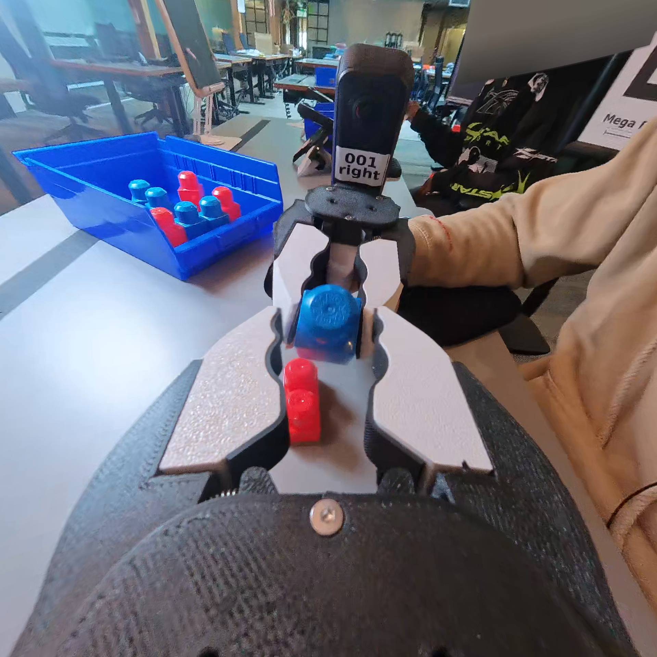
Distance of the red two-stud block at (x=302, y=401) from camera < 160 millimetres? No.
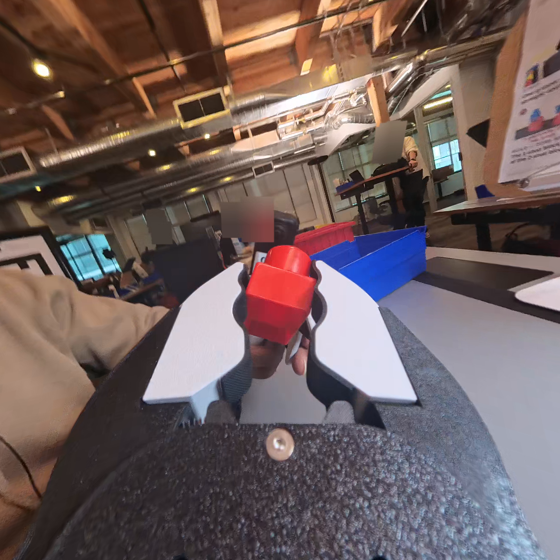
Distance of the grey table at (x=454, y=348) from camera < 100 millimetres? No.
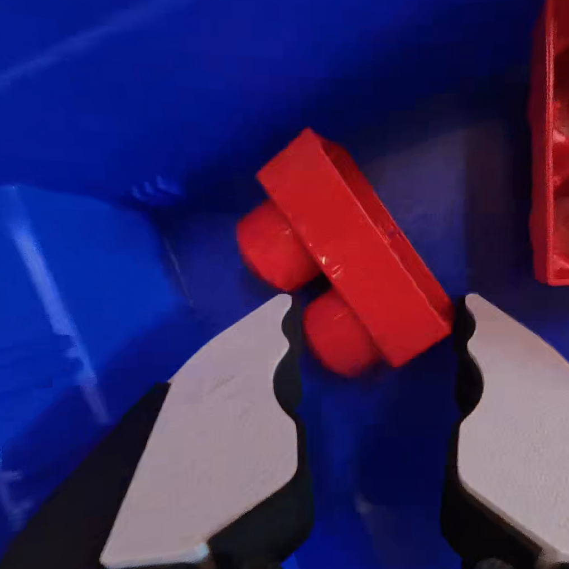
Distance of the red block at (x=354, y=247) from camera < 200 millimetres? Yes.
